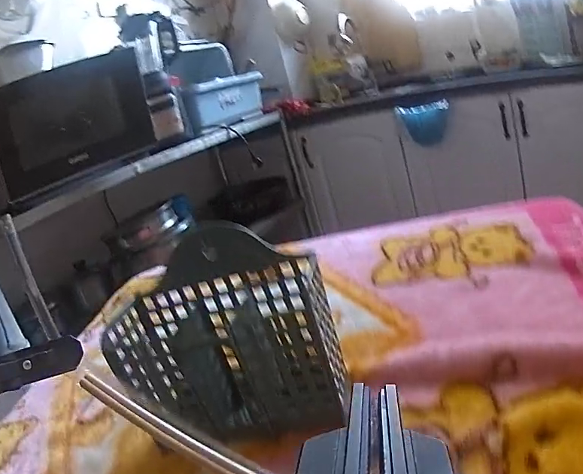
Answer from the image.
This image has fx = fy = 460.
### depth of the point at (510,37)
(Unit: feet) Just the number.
5.7

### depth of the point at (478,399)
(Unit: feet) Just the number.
1.0

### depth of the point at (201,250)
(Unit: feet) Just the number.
1.3

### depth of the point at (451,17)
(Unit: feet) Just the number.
6.1

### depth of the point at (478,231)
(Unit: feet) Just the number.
2.1

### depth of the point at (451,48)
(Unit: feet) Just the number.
6.3

